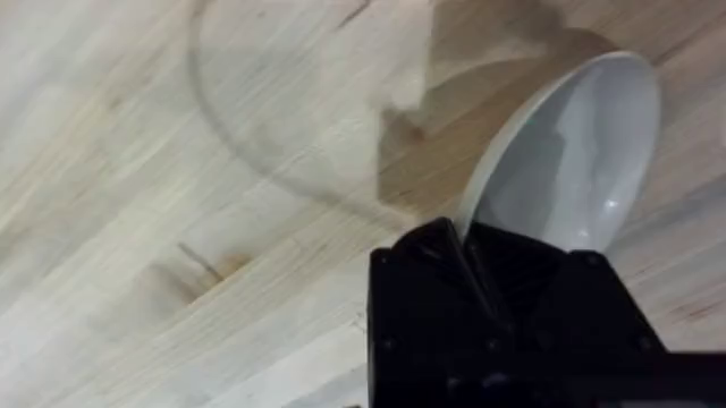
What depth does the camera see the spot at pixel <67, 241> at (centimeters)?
The depth is 33.1 cm.

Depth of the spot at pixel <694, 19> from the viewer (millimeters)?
It's roughly 247 mm from the lens.

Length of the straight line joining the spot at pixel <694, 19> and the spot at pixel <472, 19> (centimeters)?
That's roughly 13.1 cm.

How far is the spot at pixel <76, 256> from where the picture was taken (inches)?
The depth is 13.2 in.

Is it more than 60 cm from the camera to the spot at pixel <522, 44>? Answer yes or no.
no

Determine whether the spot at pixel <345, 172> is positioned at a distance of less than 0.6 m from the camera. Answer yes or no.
yes

